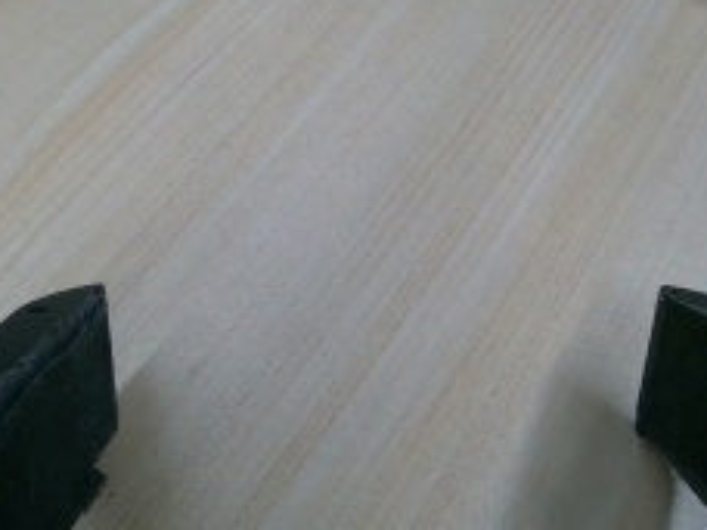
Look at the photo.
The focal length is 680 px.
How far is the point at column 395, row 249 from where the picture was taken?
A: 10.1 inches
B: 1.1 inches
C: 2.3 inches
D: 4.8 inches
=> D
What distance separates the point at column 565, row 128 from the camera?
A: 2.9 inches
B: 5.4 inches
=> B
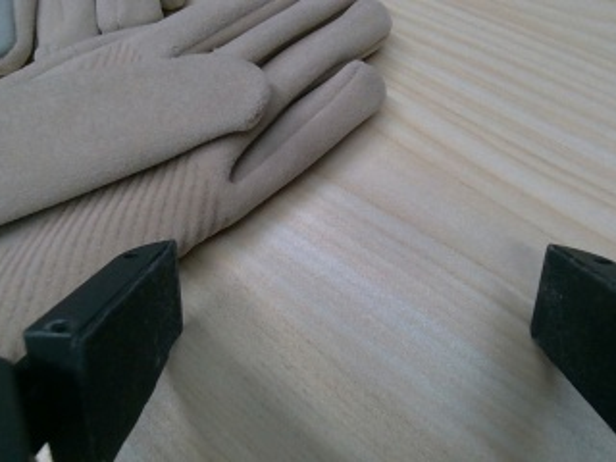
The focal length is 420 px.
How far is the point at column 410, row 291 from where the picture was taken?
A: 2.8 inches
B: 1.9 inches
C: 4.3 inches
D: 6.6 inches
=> C
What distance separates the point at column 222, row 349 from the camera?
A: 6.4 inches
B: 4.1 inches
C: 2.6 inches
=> B
